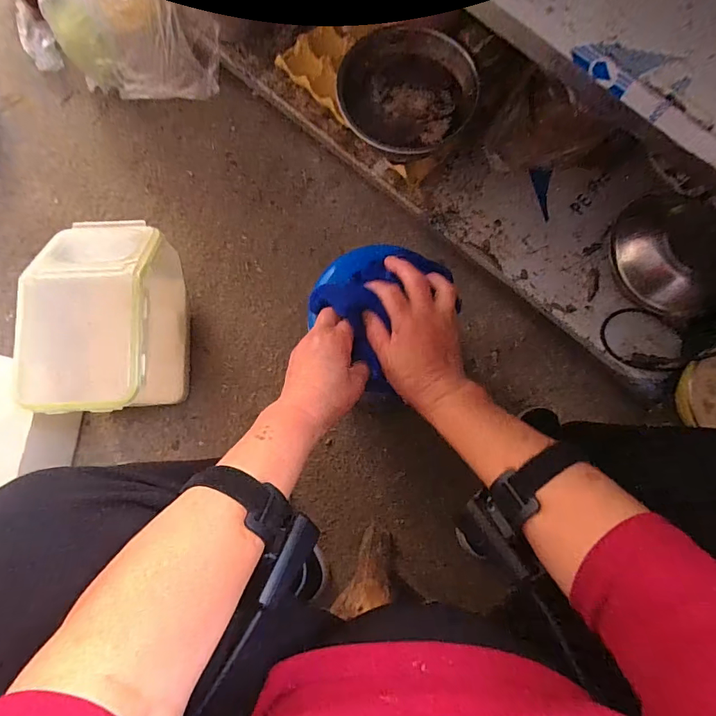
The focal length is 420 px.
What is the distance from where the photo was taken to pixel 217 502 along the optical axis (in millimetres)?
281

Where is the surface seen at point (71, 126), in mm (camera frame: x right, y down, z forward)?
(-496, -400, 732)

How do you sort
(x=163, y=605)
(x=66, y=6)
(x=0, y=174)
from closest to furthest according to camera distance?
(x=163, y=605), (x=66, y=6), (x=0, y=174)

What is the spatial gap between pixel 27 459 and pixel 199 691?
44.4 cm

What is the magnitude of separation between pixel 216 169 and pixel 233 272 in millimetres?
184

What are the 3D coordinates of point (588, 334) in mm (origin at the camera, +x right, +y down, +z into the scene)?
(327, -33, 602)

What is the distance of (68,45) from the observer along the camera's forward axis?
644 millimetres

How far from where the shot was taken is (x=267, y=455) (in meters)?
0.319

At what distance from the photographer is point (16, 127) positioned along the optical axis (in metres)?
0.725

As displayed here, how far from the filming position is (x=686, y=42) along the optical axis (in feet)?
0.969

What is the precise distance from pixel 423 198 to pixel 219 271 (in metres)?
0.349

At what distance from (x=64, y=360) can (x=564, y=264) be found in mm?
684

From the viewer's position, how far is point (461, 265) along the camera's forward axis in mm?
705

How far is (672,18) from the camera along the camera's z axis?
0.981 ft

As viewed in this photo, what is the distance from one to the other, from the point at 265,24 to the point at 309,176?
8.80 inches

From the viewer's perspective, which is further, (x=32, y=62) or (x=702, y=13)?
(x=32, y=62)

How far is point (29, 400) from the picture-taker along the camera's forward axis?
0.519m

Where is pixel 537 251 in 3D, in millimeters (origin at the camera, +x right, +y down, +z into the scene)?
(263, -156, 619)

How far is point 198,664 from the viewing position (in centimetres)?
24.1

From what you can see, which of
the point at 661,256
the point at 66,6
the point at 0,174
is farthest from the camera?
the point at 0,174

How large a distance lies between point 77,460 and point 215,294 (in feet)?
1.107

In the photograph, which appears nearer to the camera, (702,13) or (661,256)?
(702,13)

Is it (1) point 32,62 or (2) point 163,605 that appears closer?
(2) point 163,605
